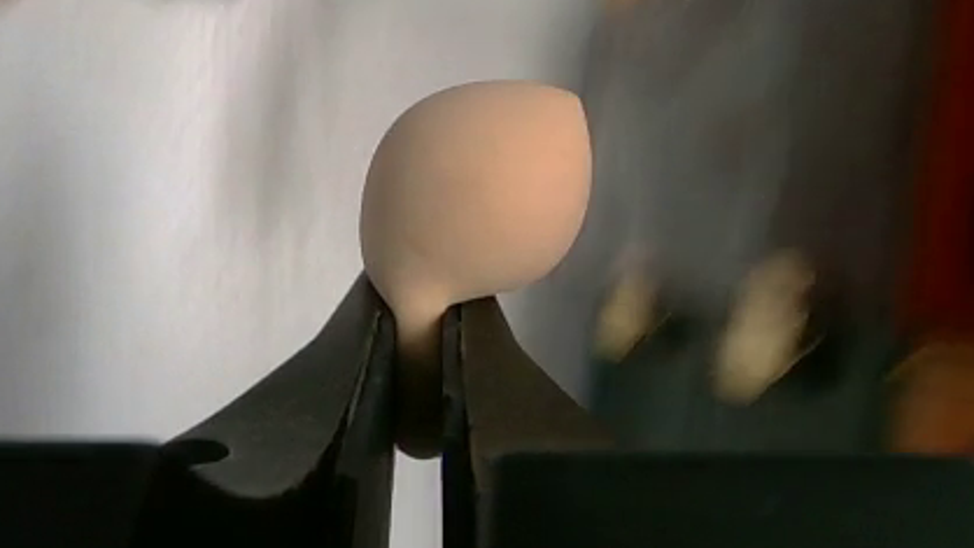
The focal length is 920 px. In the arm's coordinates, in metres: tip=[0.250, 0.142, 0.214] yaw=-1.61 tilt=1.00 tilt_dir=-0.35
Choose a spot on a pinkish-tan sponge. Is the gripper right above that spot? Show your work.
Pinkish-tan sponge: pixel (478, 185)
Where the gripper would land: (208, 249)
Error right in the picture ≈ -0.003 m
Error up in the picture ≈ 0.016 m
Picture right, in the arm's axes = (cos(yaw), sin(yaw)) = (cos(-1.61), sin(-1.61)) = (-0.039, -0.999)
Picture up, in the arm's axes = (-sin(yaw), cos(yaw)) = (0.999, -0.039)
Move = error right × picture right + error up × picture up = -0.003 × (-0.039, -0.999) + 0.016 × (0.999, -0.039) = (0.016, 0.002) m
Goal = tip + move = (0.250, 0.142) + (0.016, 0.002) = (0.266, 0.144) m
Distance to move = √(0.016² + 0.002²) = 0.016 m
Lined up (within 0.02 m)? 0.016 < 0.02, so yes
